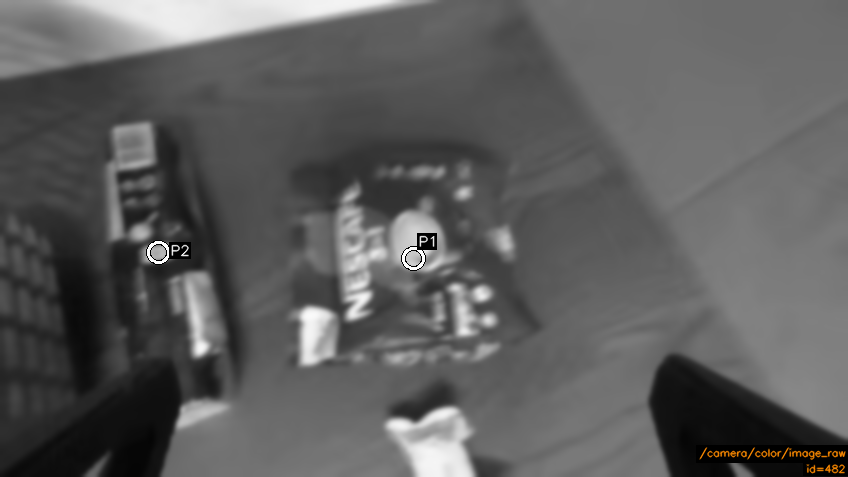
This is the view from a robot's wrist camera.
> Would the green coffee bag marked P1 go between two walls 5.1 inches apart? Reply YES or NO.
NO
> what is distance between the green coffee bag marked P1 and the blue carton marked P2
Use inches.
8.6
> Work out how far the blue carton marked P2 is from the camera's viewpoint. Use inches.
14.3
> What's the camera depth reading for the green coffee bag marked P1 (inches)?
15.3
